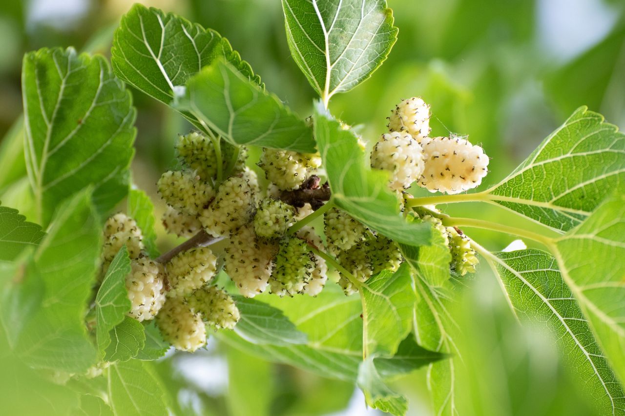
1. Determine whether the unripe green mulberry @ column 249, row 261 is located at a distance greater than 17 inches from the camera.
nope
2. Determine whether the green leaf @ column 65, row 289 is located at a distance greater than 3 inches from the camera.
yep
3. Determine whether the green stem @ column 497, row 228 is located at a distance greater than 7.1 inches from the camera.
yep
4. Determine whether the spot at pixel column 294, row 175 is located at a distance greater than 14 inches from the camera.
nope
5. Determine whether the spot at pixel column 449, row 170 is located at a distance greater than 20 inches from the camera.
nope
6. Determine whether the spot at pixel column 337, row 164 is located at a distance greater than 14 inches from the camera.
nope
